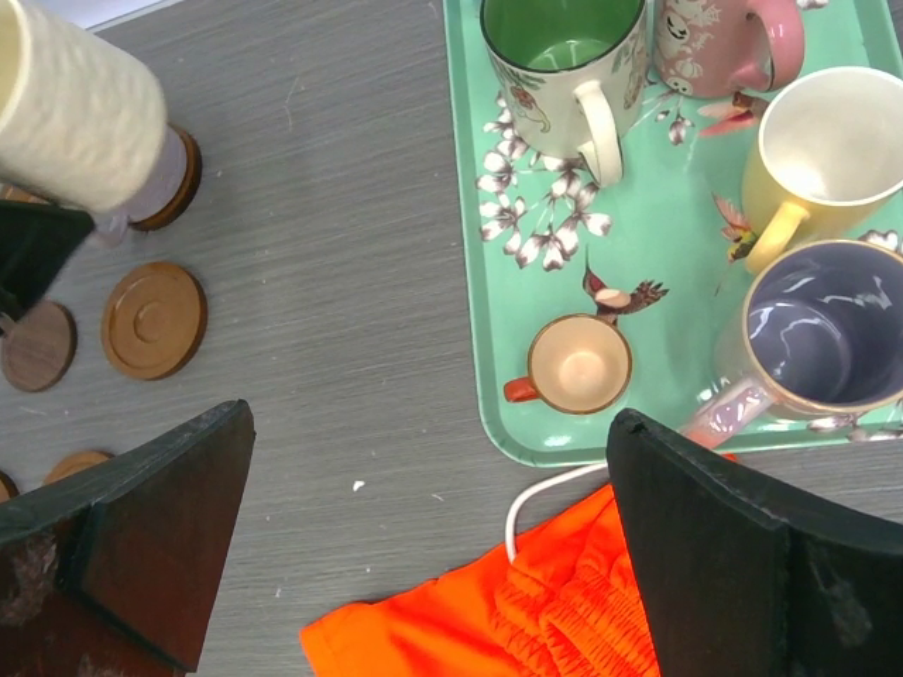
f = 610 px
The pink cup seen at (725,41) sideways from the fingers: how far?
18.6cm to the right

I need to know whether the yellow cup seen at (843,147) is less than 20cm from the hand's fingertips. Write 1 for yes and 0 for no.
0

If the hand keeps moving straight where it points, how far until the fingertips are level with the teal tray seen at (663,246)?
Around 25.3cm

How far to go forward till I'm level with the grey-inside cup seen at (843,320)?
Around 16.5cm

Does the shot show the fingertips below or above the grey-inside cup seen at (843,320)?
Below

